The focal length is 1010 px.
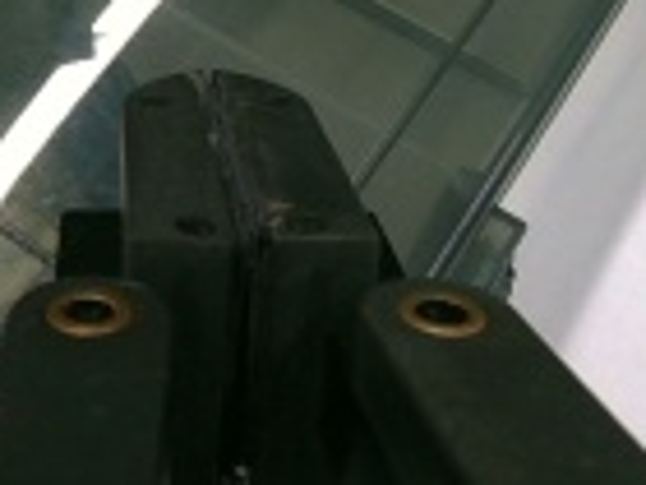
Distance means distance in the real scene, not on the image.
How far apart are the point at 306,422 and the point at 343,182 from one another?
0.02 metres

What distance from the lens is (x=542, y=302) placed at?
16.6 centimetres

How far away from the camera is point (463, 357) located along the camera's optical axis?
0.243 ft

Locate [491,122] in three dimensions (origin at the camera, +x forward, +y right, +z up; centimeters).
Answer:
(12.5, 2.0, 1.5)

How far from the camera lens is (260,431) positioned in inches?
3.41

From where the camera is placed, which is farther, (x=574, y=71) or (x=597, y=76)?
(x=597, y=76)

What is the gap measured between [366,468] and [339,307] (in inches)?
0.50

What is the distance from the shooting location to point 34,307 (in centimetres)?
7.3

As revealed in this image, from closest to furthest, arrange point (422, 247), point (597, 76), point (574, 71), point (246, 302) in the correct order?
point (246, 302) → point (422, 247) → point (574, 71) → point (597, 76)

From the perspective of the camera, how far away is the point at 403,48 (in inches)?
7.14

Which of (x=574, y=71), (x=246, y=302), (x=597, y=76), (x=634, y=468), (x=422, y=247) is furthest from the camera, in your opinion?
(x=597, y=76)

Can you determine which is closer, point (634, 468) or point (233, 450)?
point (634, 468)

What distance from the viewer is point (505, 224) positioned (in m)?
0.12

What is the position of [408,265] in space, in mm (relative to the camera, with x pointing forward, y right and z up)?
(106, 8, -2)

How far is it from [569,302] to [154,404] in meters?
0.11

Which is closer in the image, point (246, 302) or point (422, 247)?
point (246, 302)

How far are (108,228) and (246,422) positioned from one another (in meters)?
0.02

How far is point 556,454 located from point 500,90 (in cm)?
6.9

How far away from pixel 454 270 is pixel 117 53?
4.8 centimetres

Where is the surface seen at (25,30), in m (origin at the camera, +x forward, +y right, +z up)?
(0.125, -0.039, 0.028)

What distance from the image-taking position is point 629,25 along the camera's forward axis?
0.631 feet

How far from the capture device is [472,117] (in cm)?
12.5

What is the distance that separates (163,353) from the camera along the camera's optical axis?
7.0cm
